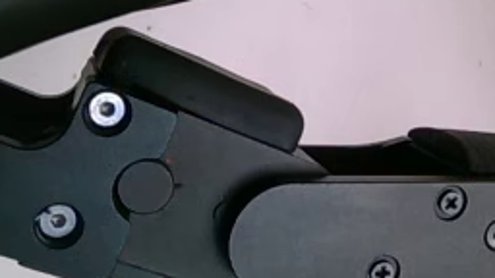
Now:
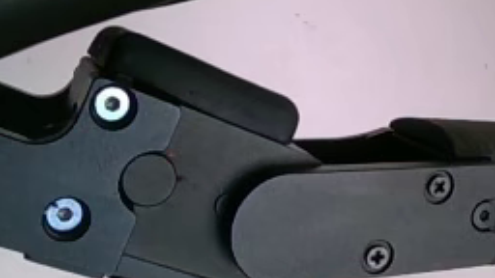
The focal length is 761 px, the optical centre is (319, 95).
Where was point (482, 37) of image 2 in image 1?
[477, 34]
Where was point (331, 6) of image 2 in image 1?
out of view
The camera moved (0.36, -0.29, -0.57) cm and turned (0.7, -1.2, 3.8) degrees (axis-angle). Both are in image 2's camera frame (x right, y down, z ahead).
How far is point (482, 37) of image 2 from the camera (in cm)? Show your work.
Same point in image 1: (477, 34)
Lens distortion: small
With the camera's turn undone = (477, 34) rotated by (-0.7, 1.2, -3.8) degrees = (489, 32)
Disparity in x = 489 - 482 = 7 px, too small to triangulate
Estimated depth ≈ 50.4 cm
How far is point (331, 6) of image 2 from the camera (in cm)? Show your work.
Same point in image 1: out of view, so can't triangulate
Estimated depth ≈ 33.6 cm
